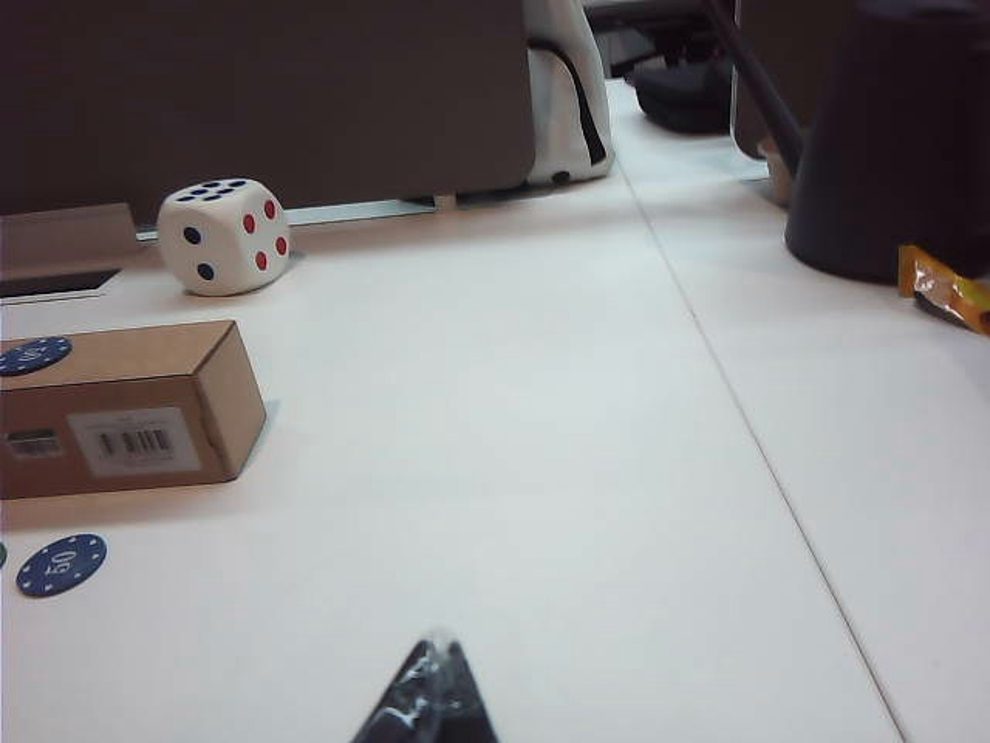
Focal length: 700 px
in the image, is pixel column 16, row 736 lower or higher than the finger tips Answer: Lower.
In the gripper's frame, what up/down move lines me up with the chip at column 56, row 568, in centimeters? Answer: down 17.3
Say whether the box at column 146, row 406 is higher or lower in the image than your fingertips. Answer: Higher.
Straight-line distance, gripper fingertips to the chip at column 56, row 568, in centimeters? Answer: 31.7
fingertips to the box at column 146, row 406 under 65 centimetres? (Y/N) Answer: Y.
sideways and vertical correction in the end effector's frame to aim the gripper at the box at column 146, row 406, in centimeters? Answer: left 17.7; down 12.2
